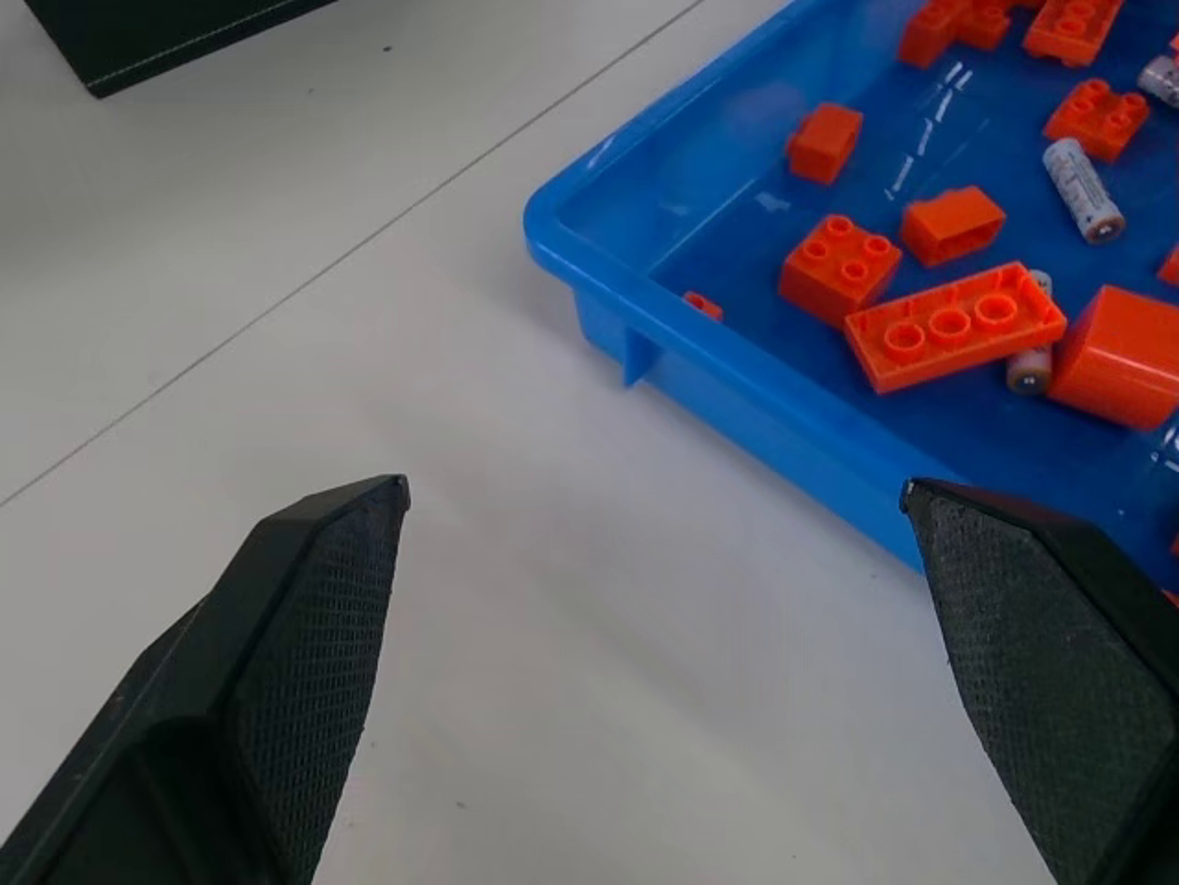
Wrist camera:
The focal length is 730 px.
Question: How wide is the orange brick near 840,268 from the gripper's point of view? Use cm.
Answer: 3.2 cm.

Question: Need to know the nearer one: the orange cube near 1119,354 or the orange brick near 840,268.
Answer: The orange cube.

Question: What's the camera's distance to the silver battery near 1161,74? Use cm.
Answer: 30.1 cm.

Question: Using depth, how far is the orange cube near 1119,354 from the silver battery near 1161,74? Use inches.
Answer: 7.0 in.

